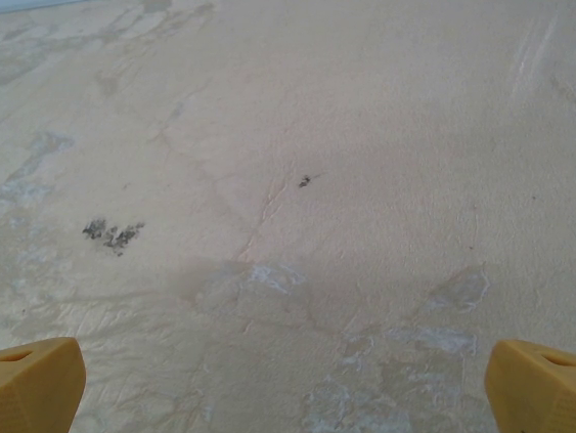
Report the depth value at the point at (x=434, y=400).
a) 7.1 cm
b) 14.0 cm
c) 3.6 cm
b
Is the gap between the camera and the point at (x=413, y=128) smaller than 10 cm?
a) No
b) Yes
a
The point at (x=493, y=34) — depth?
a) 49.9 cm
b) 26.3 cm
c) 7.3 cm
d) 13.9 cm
b
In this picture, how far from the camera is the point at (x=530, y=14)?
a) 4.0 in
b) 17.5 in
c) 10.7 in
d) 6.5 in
c
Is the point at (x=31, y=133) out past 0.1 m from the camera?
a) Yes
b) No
a
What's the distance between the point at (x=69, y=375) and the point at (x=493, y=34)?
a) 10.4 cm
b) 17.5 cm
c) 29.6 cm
c
